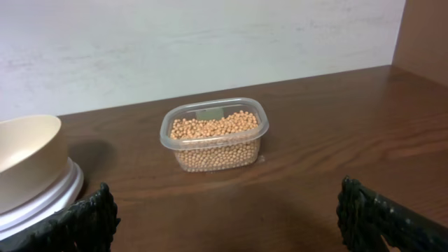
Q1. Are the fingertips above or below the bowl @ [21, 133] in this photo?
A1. Below.

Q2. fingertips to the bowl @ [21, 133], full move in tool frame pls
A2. Left: 32 cm, down: 9 cm, forward: 24 cm.

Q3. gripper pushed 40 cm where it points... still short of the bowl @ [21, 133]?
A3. No.

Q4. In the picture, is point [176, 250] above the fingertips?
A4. No.

